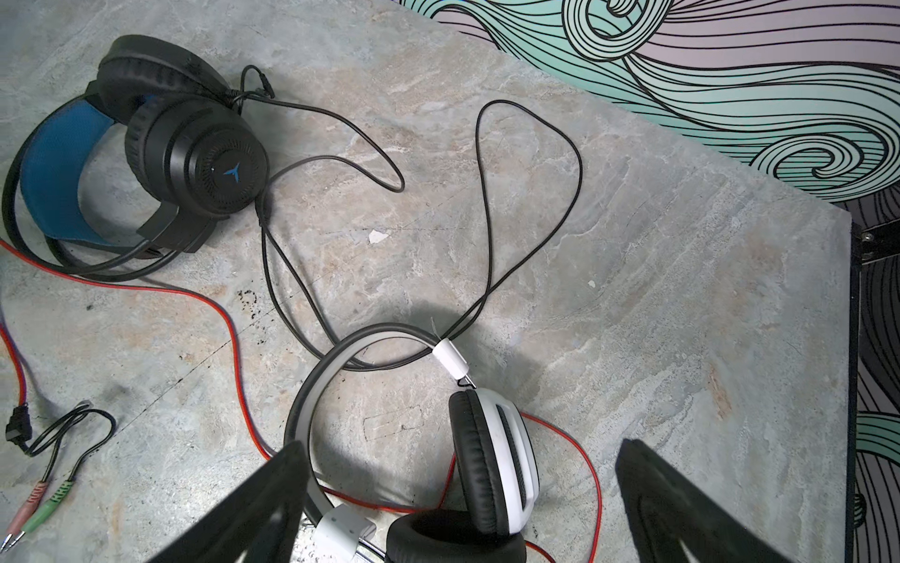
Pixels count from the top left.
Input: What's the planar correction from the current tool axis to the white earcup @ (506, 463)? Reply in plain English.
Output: It needs 1.2 in to the right and 4.4 in down.
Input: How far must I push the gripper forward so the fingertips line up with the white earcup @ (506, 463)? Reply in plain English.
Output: About 3.0 in, forward only.
